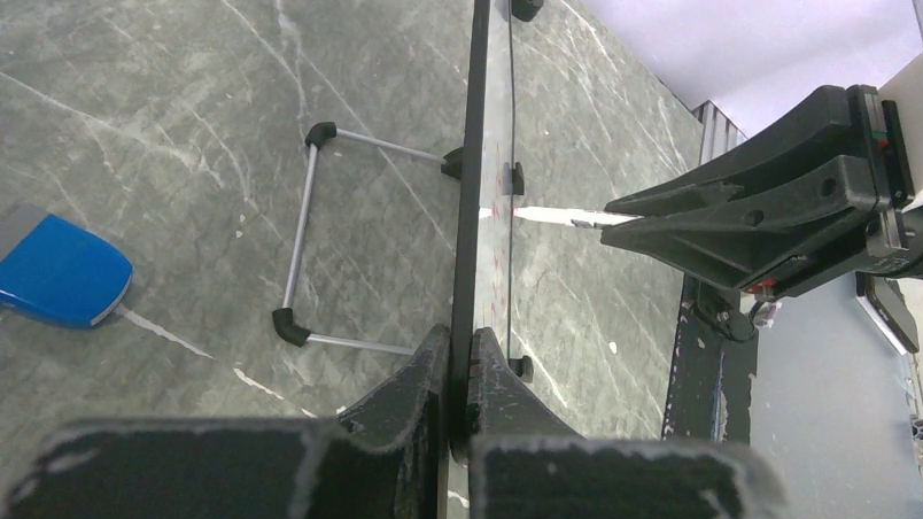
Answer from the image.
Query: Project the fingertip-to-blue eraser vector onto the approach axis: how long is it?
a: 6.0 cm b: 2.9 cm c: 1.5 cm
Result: a
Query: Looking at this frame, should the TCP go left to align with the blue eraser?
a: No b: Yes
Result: b
